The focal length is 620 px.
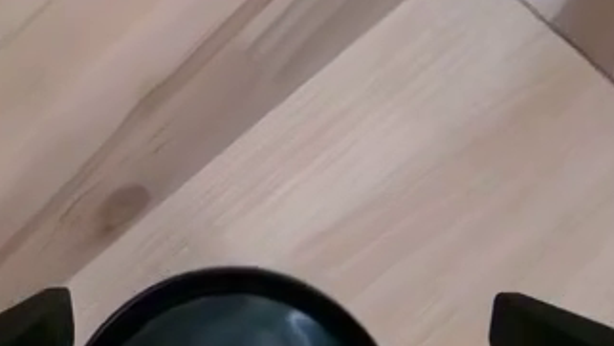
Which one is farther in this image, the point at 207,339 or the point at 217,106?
the point at 217,106

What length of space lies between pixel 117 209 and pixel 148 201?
0.016 m

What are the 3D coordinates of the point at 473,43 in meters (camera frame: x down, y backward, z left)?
(-0.060, -0.299, -0.076)

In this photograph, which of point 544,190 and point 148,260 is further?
point 544,190

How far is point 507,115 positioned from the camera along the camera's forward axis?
0.291m

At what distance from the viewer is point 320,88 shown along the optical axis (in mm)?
284

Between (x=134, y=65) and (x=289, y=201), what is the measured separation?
0.411 ft

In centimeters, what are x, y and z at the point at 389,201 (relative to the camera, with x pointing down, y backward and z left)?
(1.3, -27.3, -3.5)

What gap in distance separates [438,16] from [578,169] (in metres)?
0.093

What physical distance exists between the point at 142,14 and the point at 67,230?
0.413ft

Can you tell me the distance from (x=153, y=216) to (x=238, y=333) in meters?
0.171

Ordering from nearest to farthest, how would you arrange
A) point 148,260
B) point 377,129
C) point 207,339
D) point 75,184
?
point 207,339 → point 148,260 → point 377,129 → point 75,184

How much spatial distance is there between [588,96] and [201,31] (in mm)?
194

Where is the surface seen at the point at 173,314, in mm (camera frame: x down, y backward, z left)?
(23, -98, 22)

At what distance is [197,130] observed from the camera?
0.320 metres

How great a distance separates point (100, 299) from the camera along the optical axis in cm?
24.6

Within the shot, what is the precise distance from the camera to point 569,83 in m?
0.299

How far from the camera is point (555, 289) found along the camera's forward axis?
270 mm

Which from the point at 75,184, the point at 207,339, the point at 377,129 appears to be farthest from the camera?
the point at 75,184

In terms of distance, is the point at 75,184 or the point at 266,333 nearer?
the point at 266,333

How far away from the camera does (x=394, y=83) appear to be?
0.948 ft

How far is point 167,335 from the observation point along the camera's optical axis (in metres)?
0.096

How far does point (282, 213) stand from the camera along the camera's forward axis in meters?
0.266
